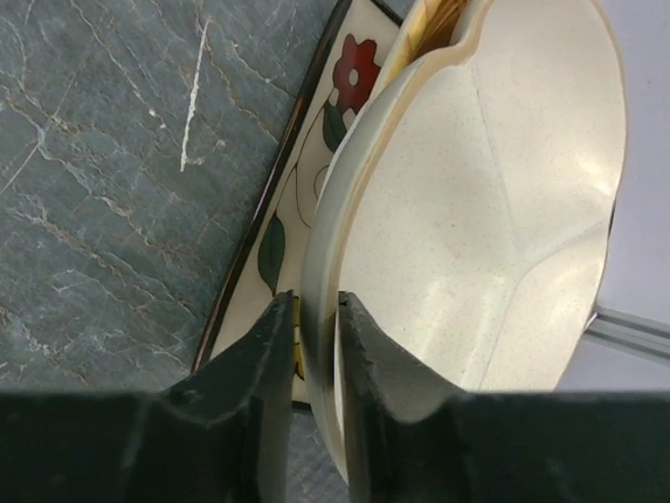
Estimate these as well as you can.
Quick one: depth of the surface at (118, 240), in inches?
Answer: 8.5in
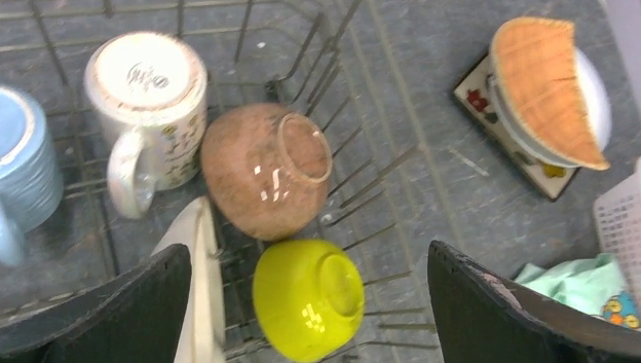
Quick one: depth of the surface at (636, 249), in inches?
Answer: 22.1in
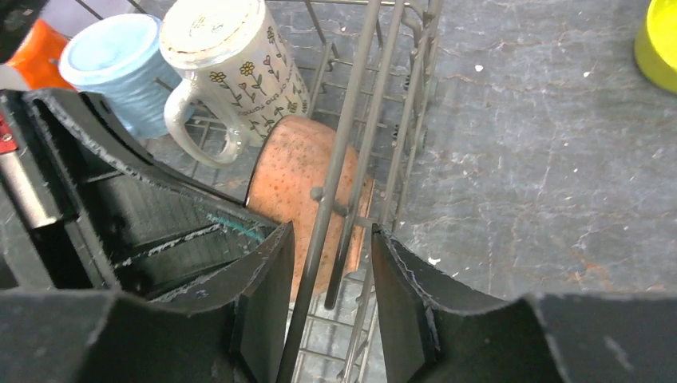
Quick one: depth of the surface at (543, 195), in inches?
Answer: 12.5in
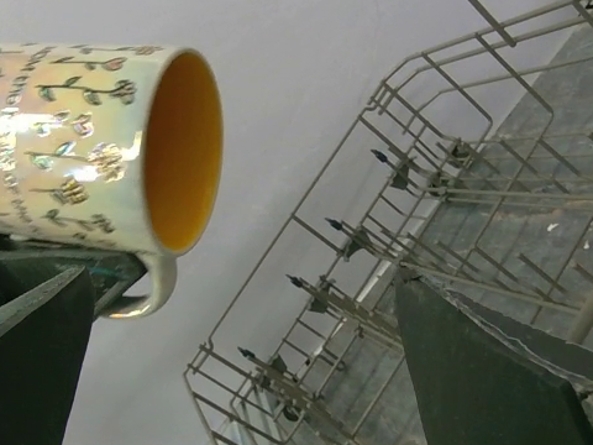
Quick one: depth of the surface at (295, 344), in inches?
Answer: 26.9in
